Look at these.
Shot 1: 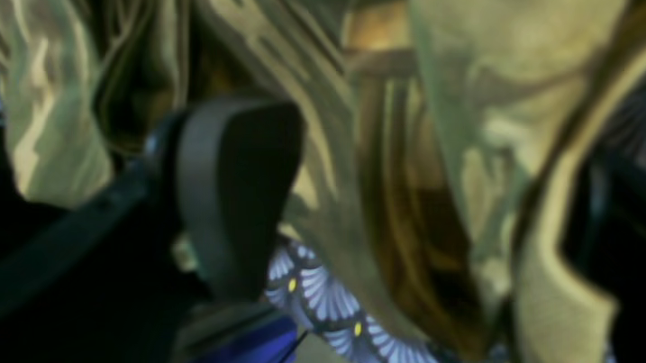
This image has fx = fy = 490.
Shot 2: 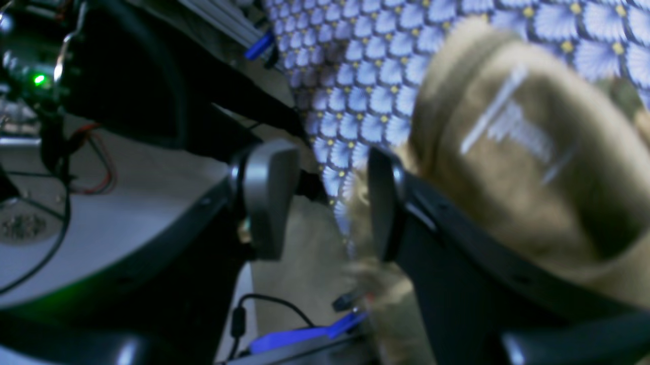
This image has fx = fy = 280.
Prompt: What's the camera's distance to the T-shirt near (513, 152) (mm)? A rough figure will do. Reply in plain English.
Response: The depth is 164 millimeters.

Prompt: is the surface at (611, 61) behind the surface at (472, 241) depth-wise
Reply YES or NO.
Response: YES

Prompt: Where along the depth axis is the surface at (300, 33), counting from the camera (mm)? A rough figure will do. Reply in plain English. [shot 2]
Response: The surface at (300, 33) sits about 370 millimeters away.

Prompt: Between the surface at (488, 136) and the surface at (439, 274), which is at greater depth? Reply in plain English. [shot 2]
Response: The more distant is the surface at (488, 136).

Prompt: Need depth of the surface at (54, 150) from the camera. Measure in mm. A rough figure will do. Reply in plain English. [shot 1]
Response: 236 millimeters or so.

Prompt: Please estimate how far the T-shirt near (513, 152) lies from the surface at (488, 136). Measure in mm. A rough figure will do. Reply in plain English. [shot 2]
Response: Just about 17 millimeters.

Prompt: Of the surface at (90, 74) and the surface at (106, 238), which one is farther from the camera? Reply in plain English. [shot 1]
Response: The surface at (90, 74) is more distant.

